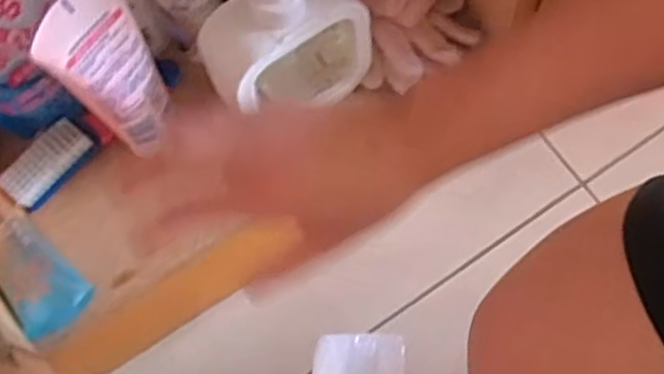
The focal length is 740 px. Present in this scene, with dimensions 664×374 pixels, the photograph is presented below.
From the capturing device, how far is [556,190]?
68.9 cm

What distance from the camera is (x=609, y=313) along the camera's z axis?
0.402 metres

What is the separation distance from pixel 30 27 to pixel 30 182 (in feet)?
0.369

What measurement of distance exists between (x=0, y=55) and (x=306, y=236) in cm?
26.6

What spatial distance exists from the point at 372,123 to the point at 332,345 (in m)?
0.150

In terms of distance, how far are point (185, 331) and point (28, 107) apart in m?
0.232

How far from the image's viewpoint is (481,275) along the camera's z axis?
66.8 centimetres

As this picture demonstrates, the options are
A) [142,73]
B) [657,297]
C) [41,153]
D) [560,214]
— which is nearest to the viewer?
[657,297]

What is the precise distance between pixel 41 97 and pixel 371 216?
0.946ft

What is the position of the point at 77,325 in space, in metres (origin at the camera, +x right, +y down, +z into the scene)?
(-0.182, 0.101, 0.553)

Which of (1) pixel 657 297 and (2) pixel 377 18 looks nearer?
(1) pixel 657 297

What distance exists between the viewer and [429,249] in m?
0.694

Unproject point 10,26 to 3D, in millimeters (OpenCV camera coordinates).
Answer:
(-205, -103, 517)

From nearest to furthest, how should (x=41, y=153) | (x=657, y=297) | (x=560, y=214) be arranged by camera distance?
(x=657, y=297), (x=41, y=153), (x=560, y=214)

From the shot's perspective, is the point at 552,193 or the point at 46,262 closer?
the point at 46,262

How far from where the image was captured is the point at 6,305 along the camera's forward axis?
1.776 feet

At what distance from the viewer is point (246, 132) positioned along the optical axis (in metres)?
0.366

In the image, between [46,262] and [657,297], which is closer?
[657,297]

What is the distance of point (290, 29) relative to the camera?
1.631ft

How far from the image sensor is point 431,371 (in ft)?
2.169

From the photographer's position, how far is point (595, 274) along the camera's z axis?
0.416 meters

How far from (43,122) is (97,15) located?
144 mm

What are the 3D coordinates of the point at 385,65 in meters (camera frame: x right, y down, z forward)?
(0.043, -0.095, 0.589)
